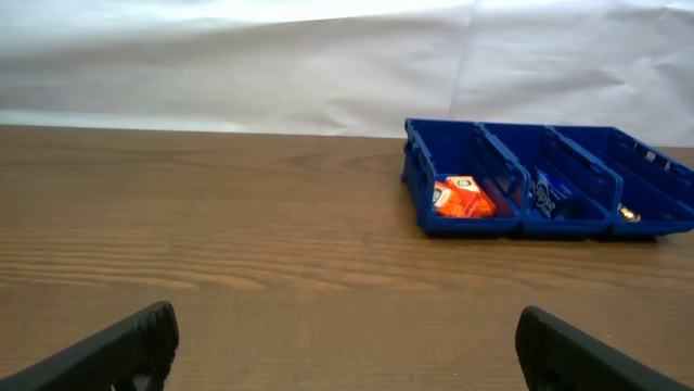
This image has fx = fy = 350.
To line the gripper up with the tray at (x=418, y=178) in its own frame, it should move 7.0 cm to the right and 8.8 cm down.
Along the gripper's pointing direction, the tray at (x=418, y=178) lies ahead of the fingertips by 30.3 cm.
